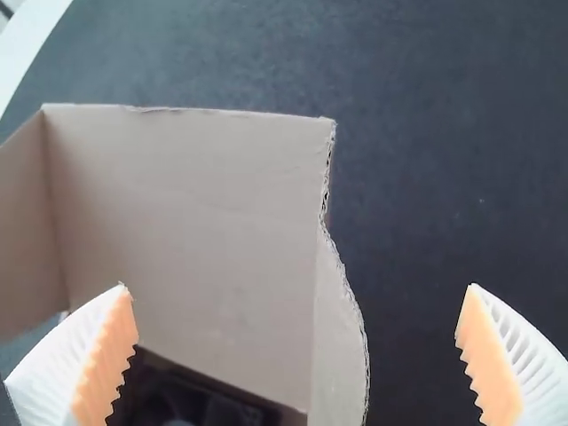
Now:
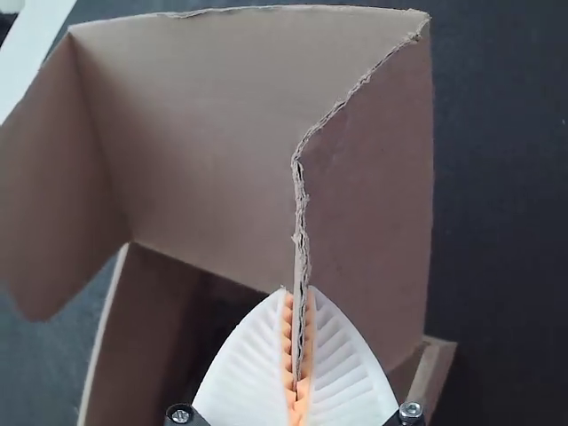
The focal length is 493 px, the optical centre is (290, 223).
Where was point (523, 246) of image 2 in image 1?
[433, 323]
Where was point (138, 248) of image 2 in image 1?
hidden
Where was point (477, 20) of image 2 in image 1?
[403, 102]
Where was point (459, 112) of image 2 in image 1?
[376, 196]
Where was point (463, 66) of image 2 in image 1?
[385, 149]
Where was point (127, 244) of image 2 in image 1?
[68, 313]
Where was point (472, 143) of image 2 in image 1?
[387, 226]
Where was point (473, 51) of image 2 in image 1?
[396, 134]
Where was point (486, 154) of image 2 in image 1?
[401, 237]
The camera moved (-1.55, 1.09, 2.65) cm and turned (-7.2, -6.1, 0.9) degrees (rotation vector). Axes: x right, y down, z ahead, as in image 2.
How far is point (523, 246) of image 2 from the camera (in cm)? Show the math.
Match in image 1: (433, 323)
Lens distortion: too large to triangulate
Depth ≈ 25.4 cm
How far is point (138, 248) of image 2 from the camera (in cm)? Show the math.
Match in image 1: hidden, so can't triangulate
Depth ≈ 26.6 cm
